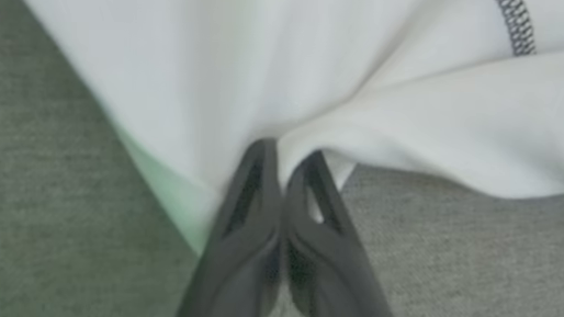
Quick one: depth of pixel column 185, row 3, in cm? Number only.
10.3
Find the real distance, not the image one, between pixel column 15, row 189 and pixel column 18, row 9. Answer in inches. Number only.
1.2
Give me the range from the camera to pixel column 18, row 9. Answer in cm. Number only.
8.8
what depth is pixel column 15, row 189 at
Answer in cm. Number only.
8.9
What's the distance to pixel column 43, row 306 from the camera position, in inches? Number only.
3.6
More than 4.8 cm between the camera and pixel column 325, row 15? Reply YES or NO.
YES
